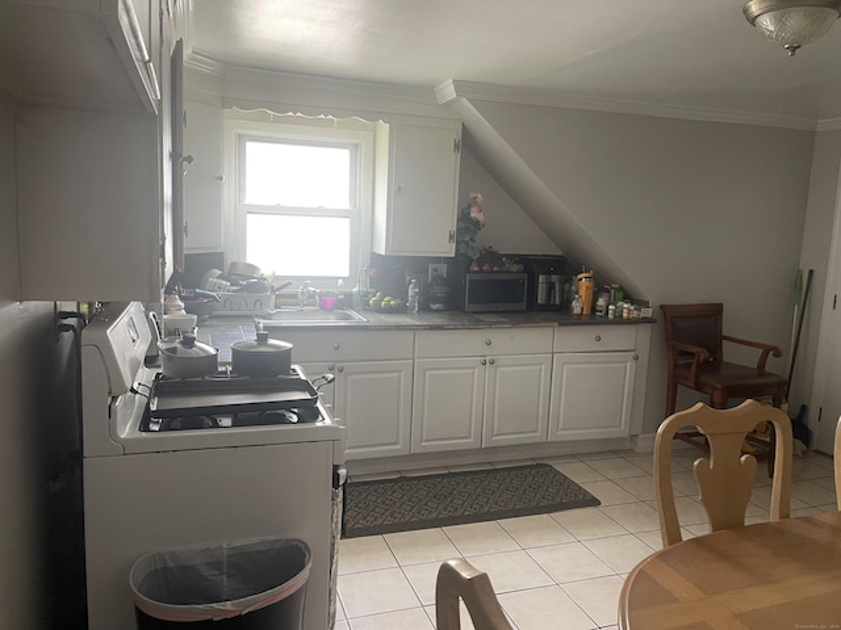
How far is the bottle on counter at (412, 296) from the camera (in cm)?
379.7
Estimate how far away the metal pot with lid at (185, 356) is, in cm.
194.7
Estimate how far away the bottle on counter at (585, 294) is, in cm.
394.7
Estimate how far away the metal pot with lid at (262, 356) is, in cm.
204.3
